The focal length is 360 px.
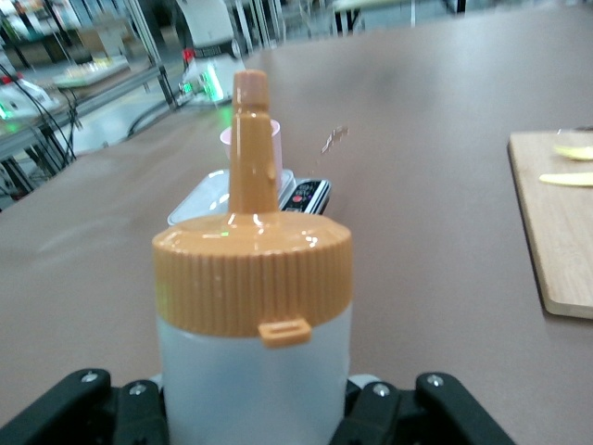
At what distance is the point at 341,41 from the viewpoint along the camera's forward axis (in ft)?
4.426

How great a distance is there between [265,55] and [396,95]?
797 millimetres

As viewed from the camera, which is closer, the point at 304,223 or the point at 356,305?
the point at 304,223

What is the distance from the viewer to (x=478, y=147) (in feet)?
1.810

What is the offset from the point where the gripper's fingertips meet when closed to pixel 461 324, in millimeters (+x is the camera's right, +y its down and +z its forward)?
(156, 30, 153)

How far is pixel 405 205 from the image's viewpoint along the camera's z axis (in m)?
0.471

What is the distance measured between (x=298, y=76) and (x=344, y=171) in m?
0.614

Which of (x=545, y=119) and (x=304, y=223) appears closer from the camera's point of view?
(x=304, y=223)

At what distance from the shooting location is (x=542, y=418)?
247 millimetres

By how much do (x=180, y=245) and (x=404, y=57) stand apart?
1.118 m

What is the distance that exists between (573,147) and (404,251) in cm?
28.3

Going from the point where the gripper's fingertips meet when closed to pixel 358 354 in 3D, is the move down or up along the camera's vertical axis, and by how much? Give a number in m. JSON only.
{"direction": "down", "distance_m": 0.055}

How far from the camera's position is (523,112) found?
616mm

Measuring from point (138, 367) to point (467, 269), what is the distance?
1.120 feet

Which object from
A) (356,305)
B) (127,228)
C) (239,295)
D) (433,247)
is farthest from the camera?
(127,228)

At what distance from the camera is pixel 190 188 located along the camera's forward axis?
62.0 cm

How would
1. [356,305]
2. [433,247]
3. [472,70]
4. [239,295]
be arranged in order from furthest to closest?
[472,70] > [433,247] > [356,305] > [239,295]

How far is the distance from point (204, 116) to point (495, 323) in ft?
2.721

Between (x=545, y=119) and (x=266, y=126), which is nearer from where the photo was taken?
(x=266, y=126)

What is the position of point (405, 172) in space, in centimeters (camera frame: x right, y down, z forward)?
(15.9, -7.6, 53.3)

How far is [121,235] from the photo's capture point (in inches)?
21.28

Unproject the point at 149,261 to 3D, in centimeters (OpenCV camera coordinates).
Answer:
(-19.9, 5.0, 47.7)

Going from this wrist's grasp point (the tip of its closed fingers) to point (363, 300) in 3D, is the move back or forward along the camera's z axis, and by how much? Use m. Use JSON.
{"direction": "forward", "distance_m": 0.195}

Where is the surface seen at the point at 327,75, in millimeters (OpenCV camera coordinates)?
(82, -424, 1020)

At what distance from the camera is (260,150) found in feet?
0.310

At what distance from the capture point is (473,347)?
11.73 inches

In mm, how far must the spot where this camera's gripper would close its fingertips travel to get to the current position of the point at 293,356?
90
